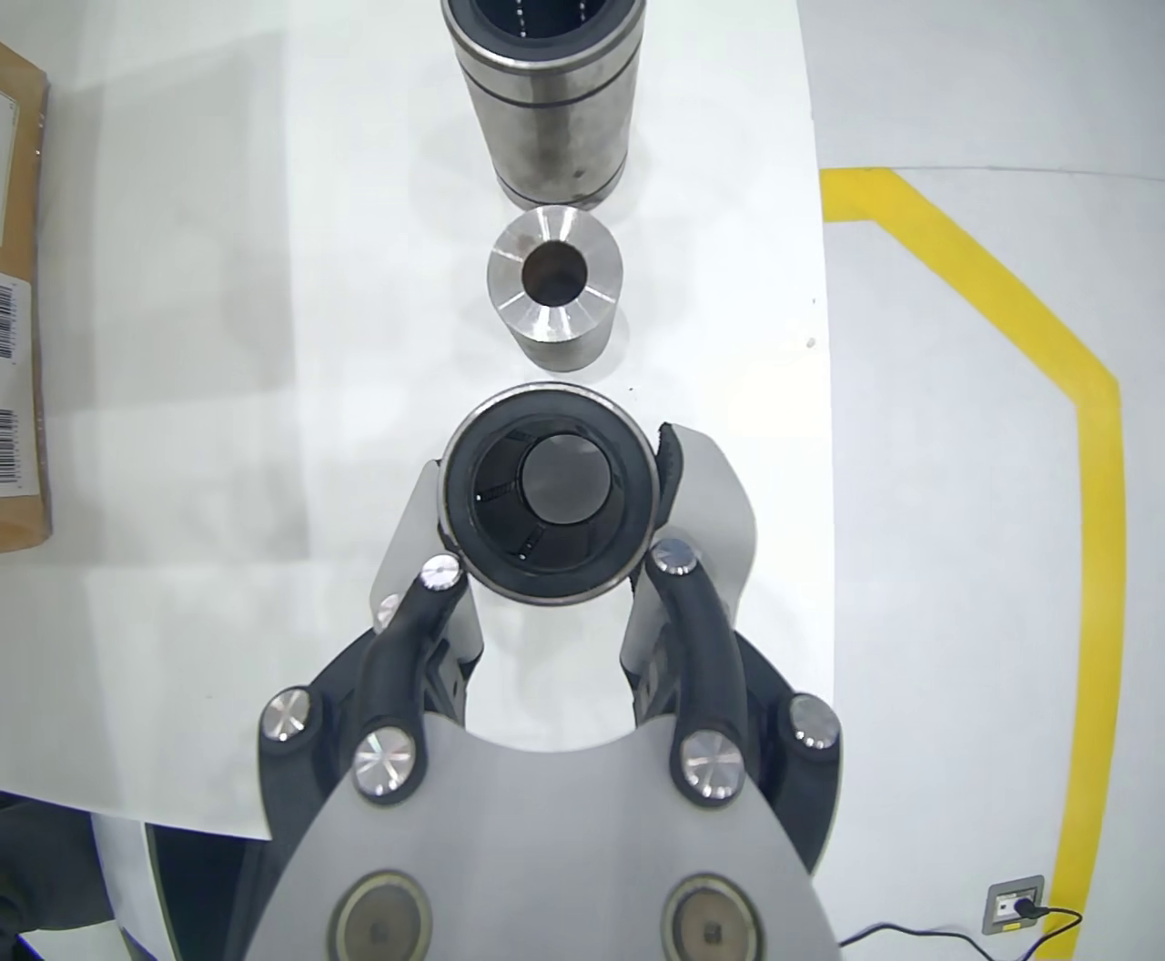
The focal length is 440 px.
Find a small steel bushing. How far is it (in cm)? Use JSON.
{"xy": [555, 282], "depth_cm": 12.0}
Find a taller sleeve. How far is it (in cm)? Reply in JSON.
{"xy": [544, 119], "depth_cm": 11.5}
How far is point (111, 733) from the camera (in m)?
0.191
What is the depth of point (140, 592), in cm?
18.8
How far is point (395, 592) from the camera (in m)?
0.089
